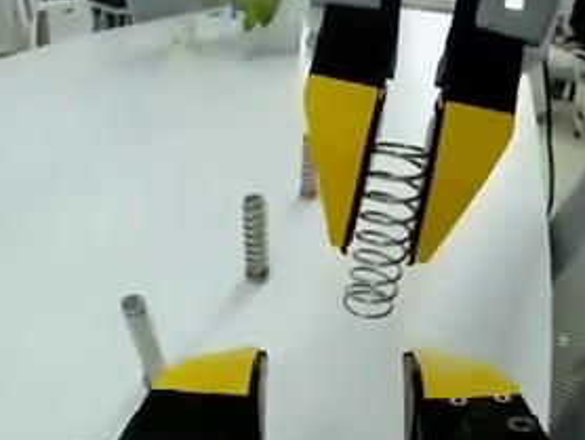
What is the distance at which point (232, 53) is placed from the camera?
86.6 cm

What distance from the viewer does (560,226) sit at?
1.098ft

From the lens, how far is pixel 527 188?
15.09 inches

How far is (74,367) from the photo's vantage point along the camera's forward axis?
215 mm

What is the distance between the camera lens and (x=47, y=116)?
1.780 ft

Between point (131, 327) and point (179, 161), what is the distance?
274mm

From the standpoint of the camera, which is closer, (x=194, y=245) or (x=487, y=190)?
(x=194, y=245)

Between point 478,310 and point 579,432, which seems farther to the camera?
point 478,310

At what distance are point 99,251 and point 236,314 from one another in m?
0.120

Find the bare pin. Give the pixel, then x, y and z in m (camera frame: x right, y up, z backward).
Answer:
(137, 335), at (-0.069, -0.053, -0.185)

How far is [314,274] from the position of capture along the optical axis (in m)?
0.290

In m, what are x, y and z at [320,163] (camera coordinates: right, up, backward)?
(0.007, 0.015, -0.117)

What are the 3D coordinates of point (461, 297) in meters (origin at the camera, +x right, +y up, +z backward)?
(0.105, -0.052, -0.266)

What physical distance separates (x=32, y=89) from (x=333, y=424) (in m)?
0.745

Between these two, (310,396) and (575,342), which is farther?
(575,342)

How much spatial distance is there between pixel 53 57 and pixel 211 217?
81.5cm

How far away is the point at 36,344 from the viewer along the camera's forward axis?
22.5cm

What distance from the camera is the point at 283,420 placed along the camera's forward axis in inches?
7.81
